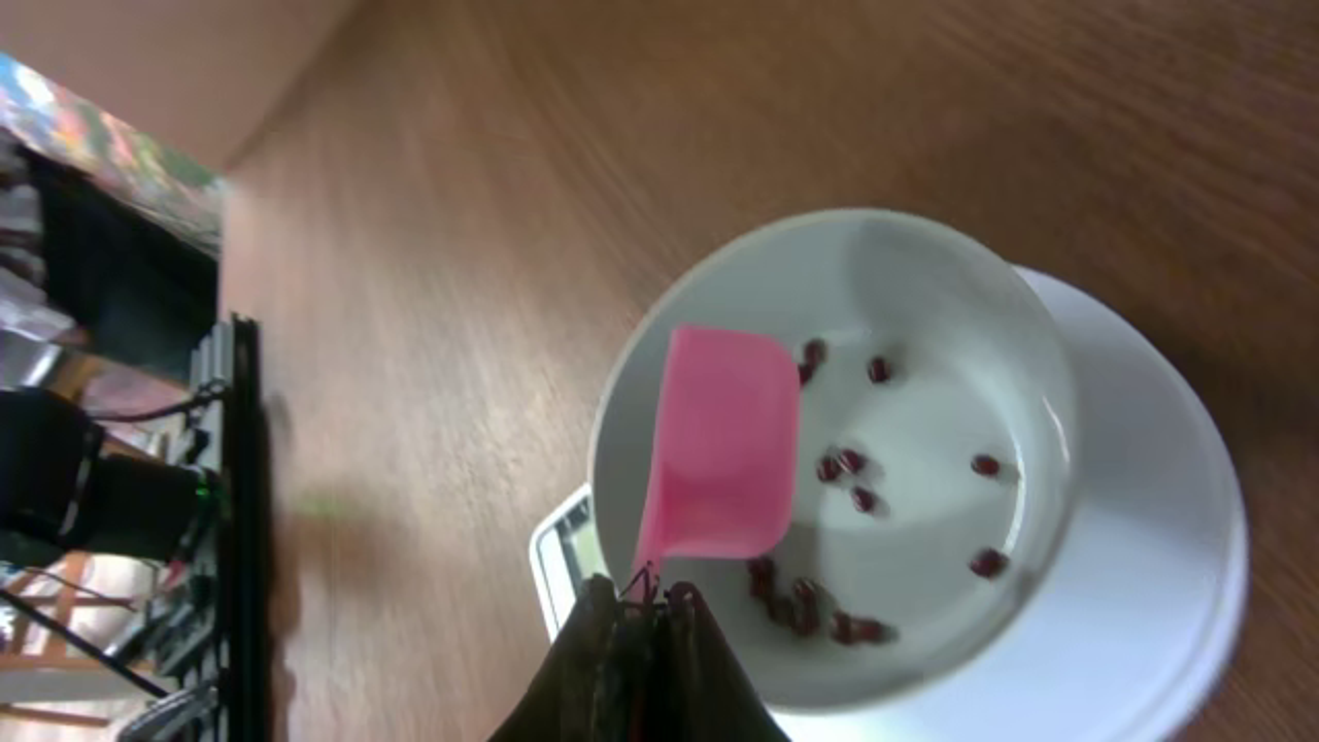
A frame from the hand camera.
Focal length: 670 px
- If this photo were placed immediately to the right of another photo, would the bowl at 868,279 be closer to the join than to this photo's outer edge?
- No
- Would a gripper nudging the scale at 1101,668 straight to the image's vertical midline push it left or right?
- Left
- To set a cup down right next to the scale at 1101,668, which side of the image should it go on, left or right?
- Right
